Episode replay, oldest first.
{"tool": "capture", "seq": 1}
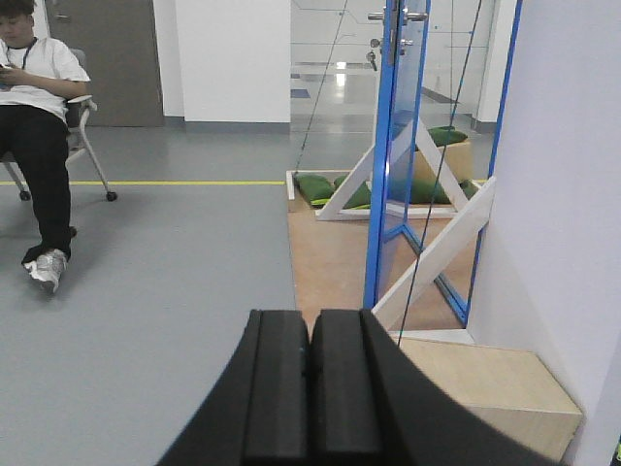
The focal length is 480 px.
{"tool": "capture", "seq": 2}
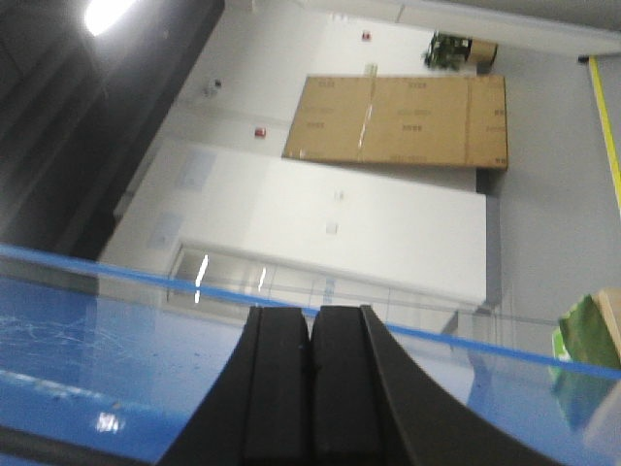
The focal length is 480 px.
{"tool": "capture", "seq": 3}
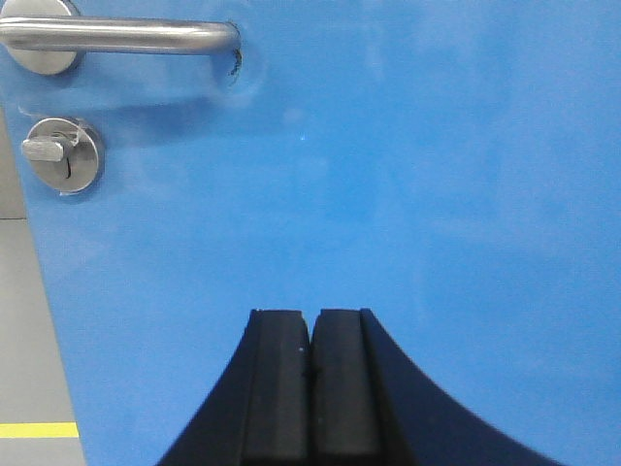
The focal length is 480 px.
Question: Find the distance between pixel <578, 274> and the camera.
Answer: 36 centimeters

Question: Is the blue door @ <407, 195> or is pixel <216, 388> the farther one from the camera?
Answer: the blue door @ <407, 195>

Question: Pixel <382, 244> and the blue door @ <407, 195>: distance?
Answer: 4 centimeters

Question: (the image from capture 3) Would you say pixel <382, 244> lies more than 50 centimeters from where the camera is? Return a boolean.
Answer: false

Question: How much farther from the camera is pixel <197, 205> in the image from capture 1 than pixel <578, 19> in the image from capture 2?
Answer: 56 centimeters

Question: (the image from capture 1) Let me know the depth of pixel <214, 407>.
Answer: 8 centimeters

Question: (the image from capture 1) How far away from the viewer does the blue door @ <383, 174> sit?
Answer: 157 centimeters

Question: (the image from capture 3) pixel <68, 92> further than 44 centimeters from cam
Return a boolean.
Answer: false

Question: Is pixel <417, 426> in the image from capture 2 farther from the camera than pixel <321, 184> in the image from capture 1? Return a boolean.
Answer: false

